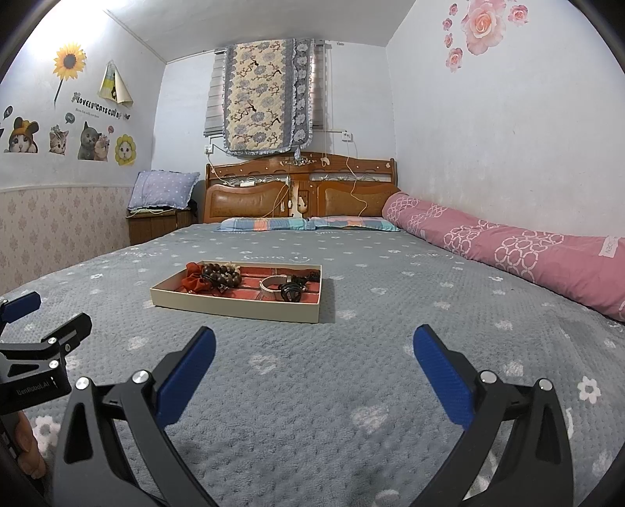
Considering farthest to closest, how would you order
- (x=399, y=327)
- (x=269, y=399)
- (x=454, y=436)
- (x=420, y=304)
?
(x=420, y=304) → (x=399, y=327) → (x=269, y=399) → (x=454, y=436)

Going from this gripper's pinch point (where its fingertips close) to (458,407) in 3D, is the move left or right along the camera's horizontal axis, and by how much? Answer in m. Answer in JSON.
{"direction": "right", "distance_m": 0.049}

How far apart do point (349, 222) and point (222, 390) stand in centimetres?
157.1

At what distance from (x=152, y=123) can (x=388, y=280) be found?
2.777m

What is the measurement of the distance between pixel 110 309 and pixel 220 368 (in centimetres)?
30.5

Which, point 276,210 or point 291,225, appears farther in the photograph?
point 276,210

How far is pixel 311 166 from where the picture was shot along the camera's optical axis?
208.6 cm

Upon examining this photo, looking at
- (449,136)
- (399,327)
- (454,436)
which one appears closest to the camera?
(454,436)

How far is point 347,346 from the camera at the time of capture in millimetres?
310

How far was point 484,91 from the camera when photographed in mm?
766

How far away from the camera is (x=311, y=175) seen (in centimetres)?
210.7

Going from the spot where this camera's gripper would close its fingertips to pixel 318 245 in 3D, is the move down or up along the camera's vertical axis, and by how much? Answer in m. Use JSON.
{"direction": "up", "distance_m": 0.084}

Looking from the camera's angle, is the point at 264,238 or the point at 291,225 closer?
the point at 264,238

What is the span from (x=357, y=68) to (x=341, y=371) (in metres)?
2.664

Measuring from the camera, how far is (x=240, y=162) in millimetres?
2085

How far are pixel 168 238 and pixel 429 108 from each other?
1.947m

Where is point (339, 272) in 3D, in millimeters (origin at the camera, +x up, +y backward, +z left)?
(-46, -657, -70)

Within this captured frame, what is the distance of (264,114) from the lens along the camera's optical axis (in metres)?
1.937

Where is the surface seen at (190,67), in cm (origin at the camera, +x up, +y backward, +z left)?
(212.9, -181.0, 139.2)

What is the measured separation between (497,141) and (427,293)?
932 mm

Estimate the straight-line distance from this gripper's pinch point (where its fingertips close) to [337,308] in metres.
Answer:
0.310

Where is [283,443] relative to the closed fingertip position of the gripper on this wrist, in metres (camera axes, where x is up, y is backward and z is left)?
(-0.118, -0.023, 0.026)

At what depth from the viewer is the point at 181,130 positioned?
1979mm

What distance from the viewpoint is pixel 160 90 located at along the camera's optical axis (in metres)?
1.839

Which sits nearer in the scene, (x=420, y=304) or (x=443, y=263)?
(x=420, y=304)

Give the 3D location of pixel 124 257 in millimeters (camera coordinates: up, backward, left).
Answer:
(-7, -761, 775)

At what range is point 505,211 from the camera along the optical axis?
81.6cm
